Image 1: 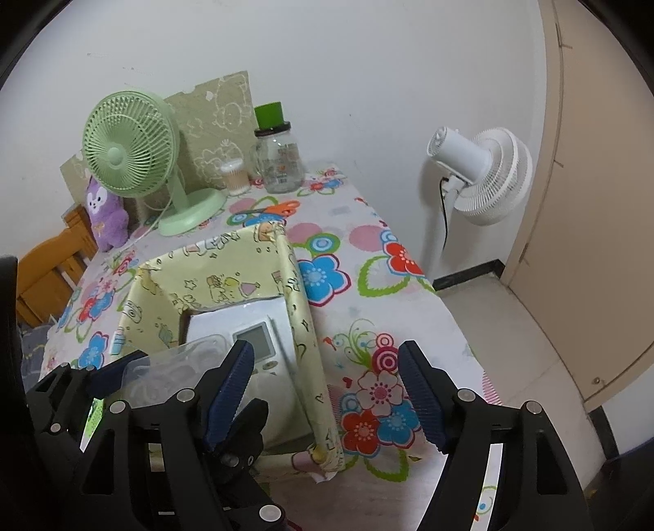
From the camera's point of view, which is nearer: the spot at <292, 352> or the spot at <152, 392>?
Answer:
spot at <152, 392>
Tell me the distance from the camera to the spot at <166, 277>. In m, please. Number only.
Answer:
0.220
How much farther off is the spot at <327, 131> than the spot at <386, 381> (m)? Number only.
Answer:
0.345
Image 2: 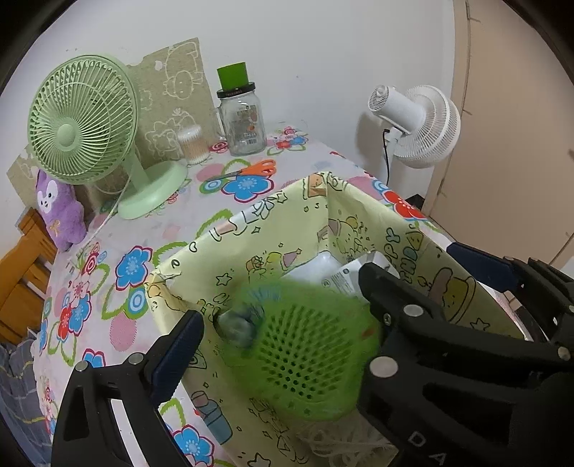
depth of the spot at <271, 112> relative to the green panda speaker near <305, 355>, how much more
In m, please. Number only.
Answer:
0.394
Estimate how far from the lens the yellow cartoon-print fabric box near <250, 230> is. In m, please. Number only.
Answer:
0.152
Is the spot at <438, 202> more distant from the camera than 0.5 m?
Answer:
Yes.
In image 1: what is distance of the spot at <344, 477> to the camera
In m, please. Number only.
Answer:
0.148
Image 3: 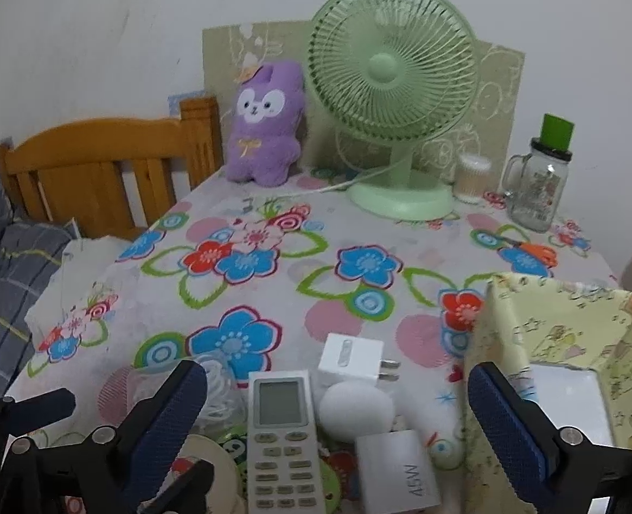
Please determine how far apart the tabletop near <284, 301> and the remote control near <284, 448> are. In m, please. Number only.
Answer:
0.164
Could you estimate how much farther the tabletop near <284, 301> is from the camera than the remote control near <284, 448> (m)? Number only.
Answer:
0.148
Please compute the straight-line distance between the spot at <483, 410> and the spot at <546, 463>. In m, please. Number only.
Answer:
0.038
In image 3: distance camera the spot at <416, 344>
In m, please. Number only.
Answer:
0.278
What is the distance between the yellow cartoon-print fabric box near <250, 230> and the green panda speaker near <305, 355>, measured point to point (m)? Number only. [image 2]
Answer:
0.092
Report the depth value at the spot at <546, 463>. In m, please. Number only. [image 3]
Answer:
0.052
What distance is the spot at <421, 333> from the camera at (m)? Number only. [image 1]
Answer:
0.229
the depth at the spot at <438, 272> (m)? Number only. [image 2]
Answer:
0.112
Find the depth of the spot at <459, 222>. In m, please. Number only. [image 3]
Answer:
0.462
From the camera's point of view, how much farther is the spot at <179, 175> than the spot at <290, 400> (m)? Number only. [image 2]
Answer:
0.286
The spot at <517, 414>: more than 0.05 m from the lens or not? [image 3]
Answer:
Yes.
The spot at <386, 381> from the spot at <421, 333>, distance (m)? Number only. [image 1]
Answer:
0.061
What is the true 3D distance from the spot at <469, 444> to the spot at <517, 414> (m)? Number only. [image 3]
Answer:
0.149
